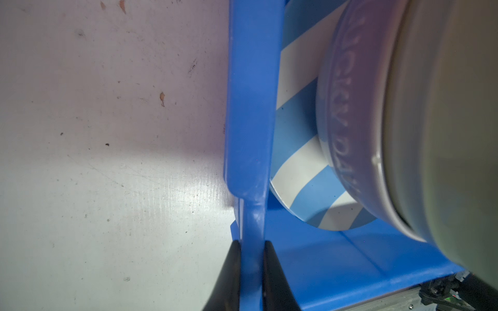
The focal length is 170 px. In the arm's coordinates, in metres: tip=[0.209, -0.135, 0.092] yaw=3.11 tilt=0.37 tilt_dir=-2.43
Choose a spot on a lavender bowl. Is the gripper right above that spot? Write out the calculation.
Lavender bowl: at (347, 107)
Going straight down, the gripper lands at: (249, 253)
Offset right in the picture ~ 0.036 m
Offset up in the picture ~ 0.071 m
Picture right, in the arm's axes = (cos(yaw), sin(yaw)) = (cos(3.11), sin(3.11)) = (-1.000, 0.032)
Picture up, in the arm's axes = (-sin(yaw), cos(yaw)) = (-0.032, -1.000)
Move = offset right * picture right + offset up * picture up = 0.036 * (-1.000, 0.032) + 0.071 * (-0.032, -1.000) = (-0.038, -0.070) m
Goal = tip + move = (0.209, -0.135) + (-0.038, -0.070) = (0.171, -0.205) m
Length of the move = sqrt((-0.038)**2 + (-0.070)**2) = 0.080 m
Lined up (within 0.02 m)? 0.080 >= 0.02, so no
